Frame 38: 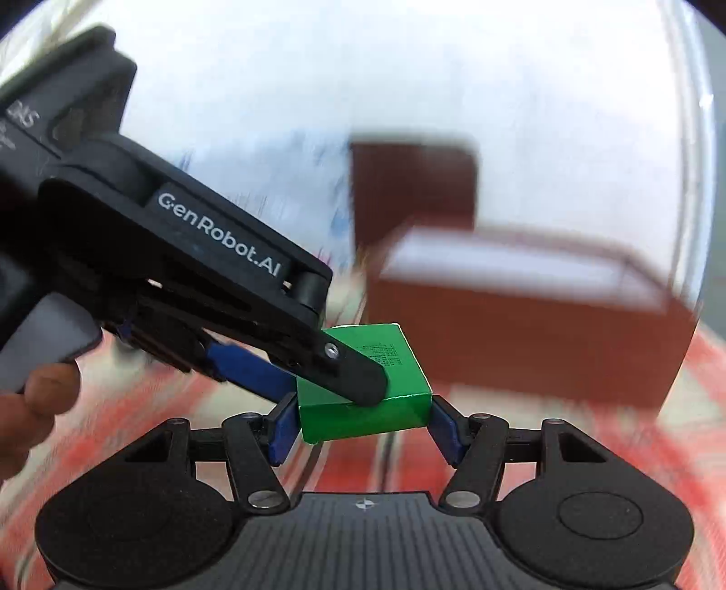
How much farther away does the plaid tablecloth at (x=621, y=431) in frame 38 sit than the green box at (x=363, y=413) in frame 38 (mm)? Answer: about 76 mm
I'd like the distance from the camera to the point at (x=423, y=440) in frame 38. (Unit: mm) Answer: about 210 mm
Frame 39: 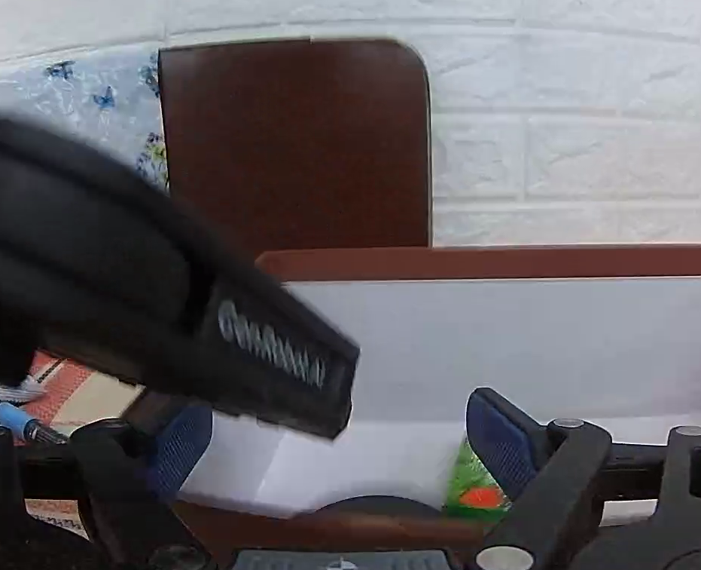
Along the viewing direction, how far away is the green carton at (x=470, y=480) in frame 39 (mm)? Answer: about 241 mm
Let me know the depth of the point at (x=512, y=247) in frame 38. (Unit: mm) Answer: about 316 mm
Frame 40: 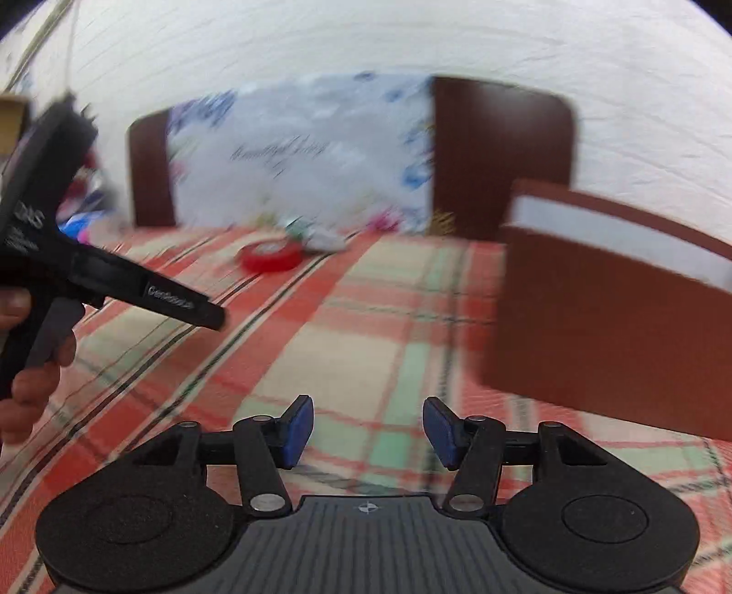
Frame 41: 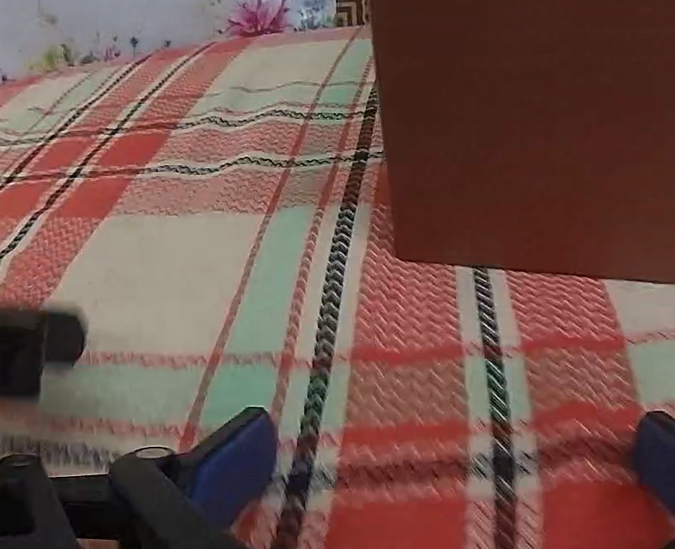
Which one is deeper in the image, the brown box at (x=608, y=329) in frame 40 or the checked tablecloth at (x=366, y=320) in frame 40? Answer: the checked tablecloth
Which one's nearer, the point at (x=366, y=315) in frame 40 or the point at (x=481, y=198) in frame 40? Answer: the point at (x=366, y=315) in frame 40
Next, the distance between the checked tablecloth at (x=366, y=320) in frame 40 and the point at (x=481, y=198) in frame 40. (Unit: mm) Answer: about 264 mm
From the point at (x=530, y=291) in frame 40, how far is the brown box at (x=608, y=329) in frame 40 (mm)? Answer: about 44 mm
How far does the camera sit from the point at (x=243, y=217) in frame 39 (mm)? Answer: about 414 mm
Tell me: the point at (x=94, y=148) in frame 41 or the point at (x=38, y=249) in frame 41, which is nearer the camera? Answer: the point at (x=38, y=249) in frame 41
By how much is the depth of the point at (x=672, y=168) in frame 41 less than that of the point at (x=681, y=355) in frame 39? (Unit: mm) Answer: 108 mm
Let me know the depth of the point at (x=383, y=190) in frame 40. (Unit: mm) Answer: about 432 mm
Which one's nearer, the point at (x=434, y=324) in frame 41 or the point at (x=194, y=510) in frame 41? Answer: the point at (x=194, y=510) in frame 41
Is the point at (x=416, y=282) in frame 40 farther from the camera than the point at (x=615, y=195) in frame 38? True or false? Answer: false
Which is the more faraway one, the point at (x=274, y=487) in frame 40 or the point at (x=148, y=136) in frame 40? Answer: the point at (x=148, y=136) in frame 40
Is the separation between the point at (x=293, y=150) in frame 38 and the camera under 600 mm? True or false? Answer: true
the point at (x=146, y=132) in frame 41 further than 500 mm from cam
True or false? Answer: false
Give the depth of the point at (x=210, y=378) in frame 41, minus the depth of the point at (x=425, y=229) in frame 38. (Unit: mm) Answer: -145 mm
